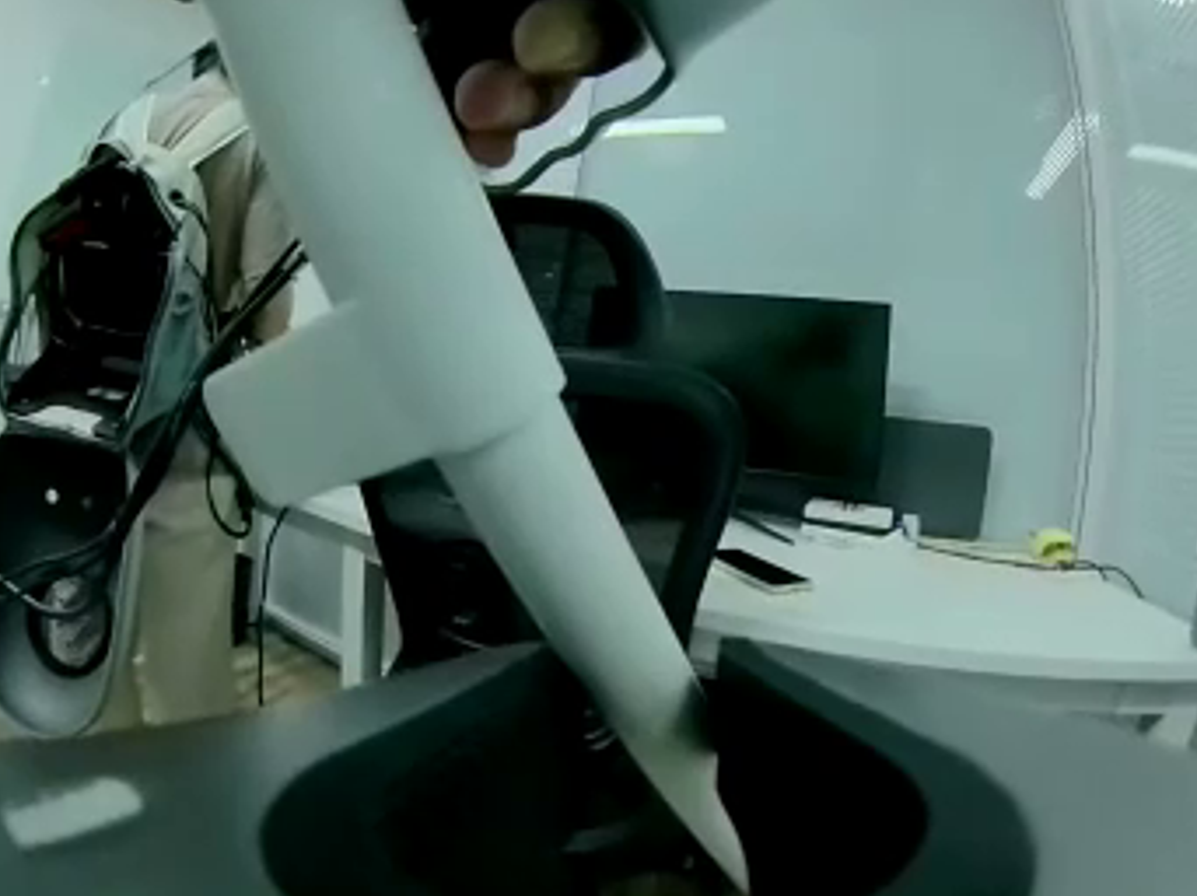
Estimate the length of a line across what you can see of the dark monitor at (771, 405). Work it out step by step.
True size ≈ 34.5 cm
Edges: (767, 475), (779, 300)
Apparent size = √((779 − 767)² + (475 − 300)²) = 175 px
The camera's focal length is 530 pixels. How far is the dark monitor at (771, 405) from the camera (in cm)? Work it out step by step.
Distance from the camera = focal length × true size / apparent size = 530 × 34.5 / 175 = 104.5 cm
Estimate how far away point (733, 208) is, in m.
1.236
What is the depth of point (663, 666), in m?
0.092
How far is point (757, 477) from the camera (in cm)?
101.6
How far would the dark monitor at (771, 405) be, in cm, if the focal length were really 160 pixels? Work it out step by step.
Distance from the camera = focal length × true size / apparent size = 160 × 34.5 / 175 = 31.5 cm
